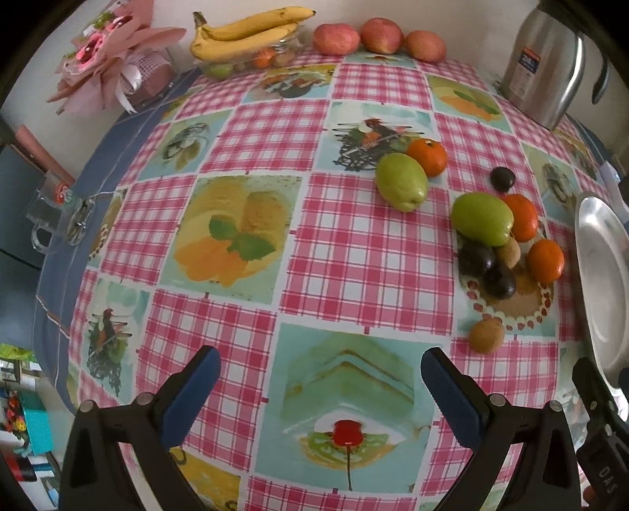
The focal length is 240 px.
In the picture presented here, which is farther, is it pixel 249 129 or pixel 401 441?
pixel 249 129

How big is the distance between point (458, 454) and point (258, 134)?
34.9cm

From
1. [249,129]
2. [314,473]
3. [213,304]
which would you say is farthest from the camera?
[249,129]

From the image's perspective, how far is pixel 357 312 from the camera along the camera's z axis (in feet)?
0.53

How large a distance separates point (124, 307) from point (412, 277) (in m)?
0.27

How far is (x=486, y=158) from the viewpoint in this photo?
0.19 m

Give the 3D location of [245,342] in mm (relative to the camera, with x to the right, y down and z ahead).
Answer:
(-52, 46, 162)

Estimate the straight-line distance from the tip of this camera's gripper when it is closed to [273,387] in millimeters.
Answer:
54

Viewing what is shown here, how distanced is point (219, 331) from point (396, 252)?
0.14 meters

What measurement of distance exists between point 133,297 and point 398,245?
0.25 meters

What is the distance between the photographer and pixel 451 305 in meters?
0.15

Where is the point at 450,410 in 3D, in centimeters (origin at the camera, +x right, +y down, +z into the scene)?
(5.0, 5.1, 7.2)

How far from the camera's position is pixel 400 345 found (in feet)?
0.49

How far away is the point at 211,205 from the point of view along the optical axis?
204mm

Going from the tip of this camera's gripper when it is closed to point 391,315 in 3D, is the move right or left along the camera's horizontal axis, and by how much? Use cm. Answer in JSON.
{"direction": "right", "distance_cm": 5.0}

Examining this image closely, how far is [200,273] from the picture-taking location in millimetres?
183

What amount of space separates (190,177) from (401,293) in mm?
237

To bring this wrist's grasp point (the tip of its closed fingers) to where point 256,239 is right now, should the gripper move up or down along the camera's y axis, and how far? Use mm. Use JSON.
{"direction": "up", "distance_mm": 65}

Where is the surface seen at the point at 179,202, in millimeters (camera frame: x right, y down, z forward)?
(-145, -78, 212)

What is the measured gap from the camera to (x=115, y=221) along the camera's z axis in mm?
224

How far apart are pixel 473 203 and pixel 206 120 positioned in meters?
0.33

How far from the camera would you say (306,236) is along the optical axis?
0.18 m

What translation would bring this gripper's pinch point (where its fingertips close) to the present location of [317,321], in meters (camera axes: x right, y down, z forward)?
(-0.001, -0.004, 0.031)

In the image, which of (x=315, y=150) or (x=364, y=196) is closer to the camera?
(x=364, y=196)

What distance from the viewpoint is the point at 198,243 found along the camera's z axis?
0.19 meters

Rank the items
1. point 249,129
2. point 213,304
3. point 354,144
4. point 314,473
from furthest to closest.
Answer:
point 249,129, point 354,144, point 213,304, point 314,473

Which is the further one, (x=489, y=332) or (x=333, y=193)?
(x=333, y=193)
